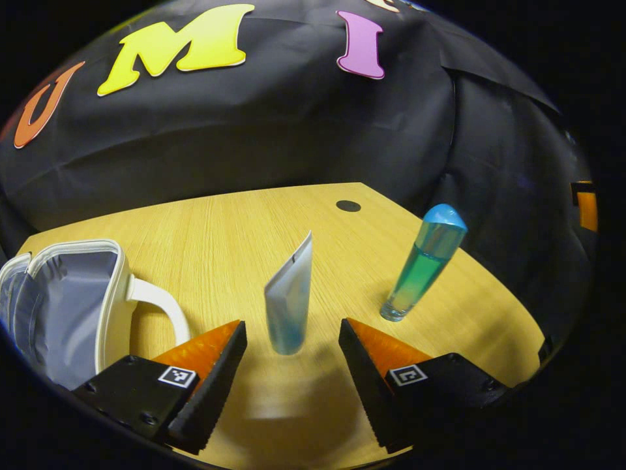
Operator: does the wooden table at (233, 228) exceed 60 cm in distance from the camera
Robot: No.
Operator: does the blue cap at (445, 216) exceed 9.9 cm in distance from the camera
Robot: Yes.
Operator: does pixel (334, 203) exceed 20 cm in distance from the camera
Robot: Yes.
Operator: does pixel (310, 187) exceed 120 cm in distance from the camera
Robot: No.
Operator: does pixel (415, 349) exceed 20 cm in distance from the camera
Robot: No.
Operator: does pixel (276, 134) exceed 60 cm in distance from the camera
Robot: No.
